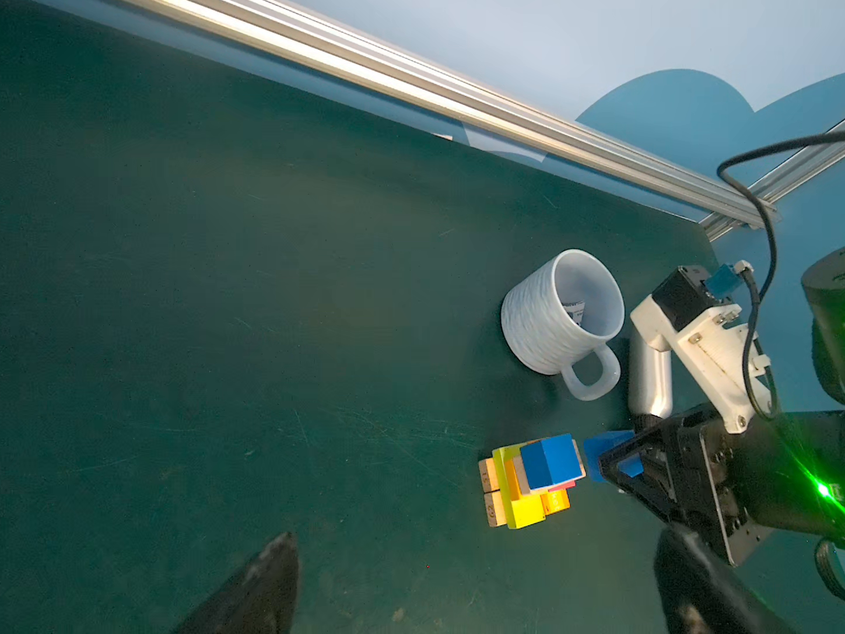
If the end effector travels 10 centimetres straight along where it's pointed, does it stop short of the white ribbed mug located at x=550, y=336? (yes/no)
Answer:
yes
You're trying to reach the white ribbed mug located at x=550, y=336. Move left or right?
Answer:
Hmm, right.
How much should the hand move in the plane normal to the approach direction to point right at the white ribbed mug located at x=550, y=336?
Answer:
Shift 7.2 centimetres to the right and 9.1 centimetres down.
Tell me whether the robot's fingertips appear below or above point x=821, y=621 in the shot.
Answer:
In the shot, the robot's fingertips are above point x=821, y=621.
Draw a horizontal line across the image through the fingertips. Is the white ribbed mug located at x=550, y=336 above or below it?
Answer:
In the image, the white ribbed mug located at x=550, y=336 is above the fingertips.
